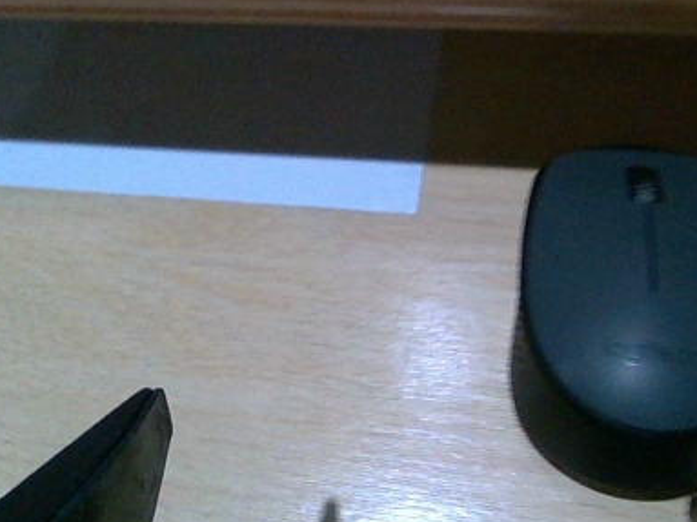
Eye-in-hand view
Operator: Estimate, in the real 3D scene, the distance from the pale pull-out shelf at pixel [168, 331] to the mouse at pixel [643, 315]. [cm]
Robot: The distance of the pale pull-out shelf at pixel [168, 331] from the mouse at pixel [643, 315] is about 12.7 cm.
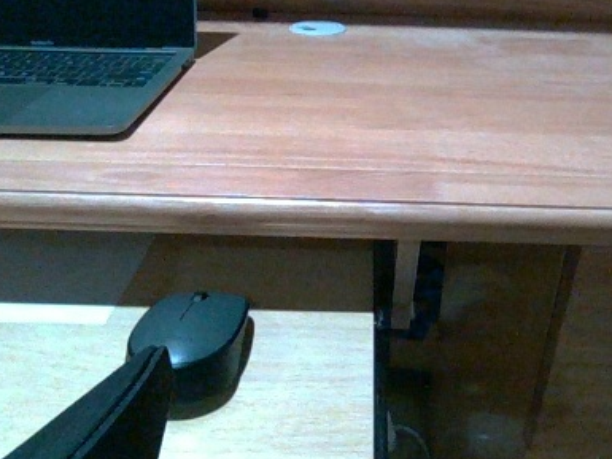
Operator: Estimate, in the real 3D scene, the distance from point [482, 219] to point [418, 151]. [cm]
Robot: The distance of point [482, 219] from point [418, 151] is about 8.6 cm.
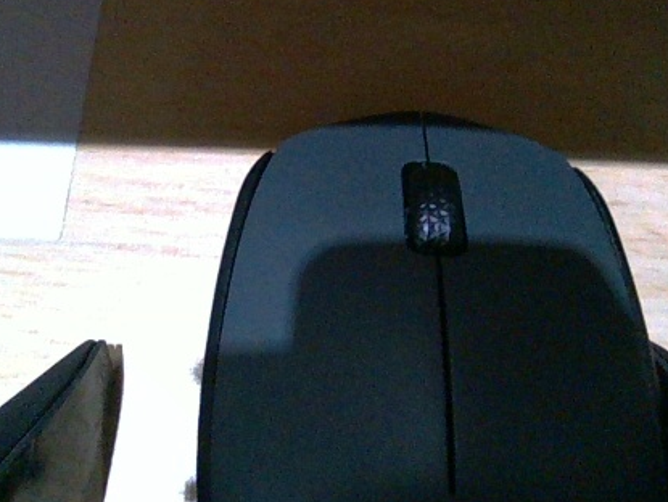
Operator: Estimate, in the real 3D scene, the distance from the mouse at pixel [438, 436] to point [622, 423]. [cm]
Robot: The distance of the mouse at pixel [438, 436] from point [622, 423] is about 2.3 cm.
